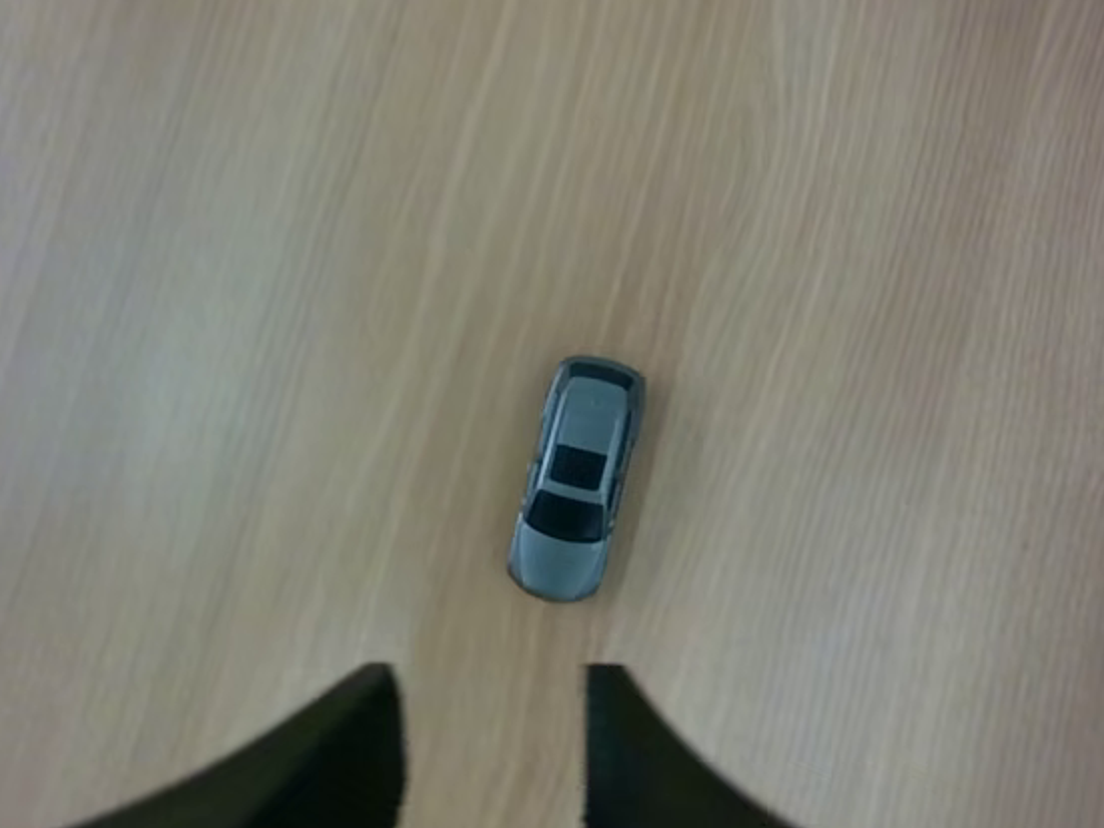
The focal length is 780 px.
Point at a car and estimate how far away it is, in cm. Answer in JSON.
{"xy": [578, 478], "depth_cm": 20.7}
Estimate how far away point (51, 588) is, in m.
0.216
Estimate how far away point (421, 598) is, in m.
0.223
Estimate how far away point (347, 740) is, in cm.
9.4
